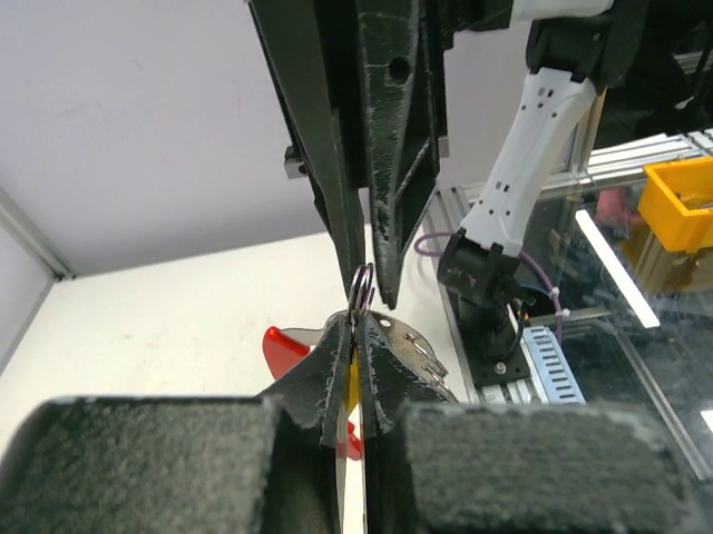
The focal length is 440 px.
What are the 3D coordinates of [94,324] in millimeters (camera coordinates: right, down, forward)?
(-442, 89, 728)

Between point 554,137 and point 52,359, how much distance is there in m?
0.780

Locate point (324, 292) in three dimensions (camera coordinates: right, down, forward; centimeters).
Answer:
(-5.1, 3.2, 68.6)

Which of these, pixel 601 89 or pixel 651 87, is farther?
pixel 651 87

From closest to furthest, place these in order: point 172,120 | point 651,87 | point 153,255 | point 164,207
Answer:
point 172,120 → point 164,207 → point 153,255 → point 651,87

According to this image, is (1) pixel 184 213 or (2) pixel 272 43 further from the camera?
(1) pixel 184 213

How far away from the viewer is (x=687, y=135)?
79.4cm

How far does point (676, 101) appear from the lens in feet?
5.481

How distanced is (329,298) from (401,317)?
4.67 inches

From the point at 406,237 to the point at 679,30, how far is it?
201.5 cm

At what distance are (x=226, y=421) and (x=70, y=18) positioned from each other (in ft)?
2.365

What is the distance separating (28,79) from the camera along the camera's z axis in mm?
613

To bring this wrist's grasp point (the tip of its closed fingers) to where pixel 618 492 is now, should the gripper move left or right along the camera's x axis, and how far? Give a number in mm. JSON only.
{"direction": "right", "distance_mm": 18}

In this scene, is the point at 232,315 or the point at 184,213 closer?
the point at 232,315

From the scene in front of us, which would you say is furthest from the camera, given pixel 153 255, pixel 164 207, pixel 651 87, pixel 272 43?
pixel 651 87

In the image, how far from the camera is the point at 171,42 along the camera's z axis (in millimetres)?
582

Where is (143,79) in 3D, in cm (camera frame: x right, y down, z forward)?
(-30.5, -27.4, 61.6)

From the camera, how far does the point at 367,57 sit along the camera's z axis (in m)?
0.134

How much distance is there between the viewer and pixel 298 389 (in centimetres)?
8.3

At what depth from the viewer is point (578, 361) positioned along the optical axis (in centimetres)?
53.1

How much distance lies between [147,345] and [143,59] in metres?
0.416

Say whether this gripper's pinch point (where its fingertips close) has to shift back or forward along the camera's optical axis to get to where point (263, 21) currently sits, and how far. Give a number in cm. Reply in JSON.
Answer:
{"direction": "back", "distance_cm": 2.1}

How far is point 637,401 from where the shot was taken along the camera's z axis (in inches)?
19.09

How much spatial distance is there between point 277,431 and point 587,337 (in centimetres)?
60.2

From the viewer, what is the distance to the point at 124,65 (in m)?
0.600

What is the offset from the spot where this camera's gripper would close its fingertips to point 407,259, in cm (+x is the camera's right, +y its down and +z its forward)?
(8.1, -3.7, 55.5)

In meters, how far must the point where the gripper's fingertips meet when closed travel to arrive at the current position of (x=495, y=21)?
0.238
